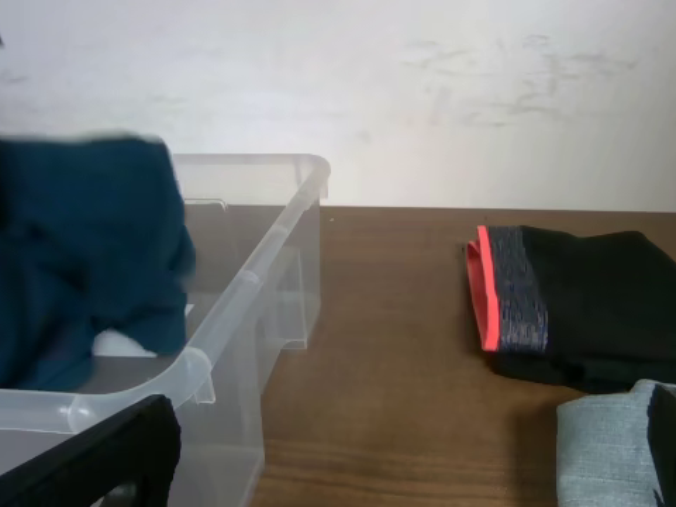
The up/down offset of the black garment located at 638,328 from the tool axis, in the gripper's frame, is 130 millimeters down.
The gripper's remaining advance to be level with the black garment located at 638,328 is 226 millimeters.
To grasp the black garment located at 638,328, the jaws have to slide right.
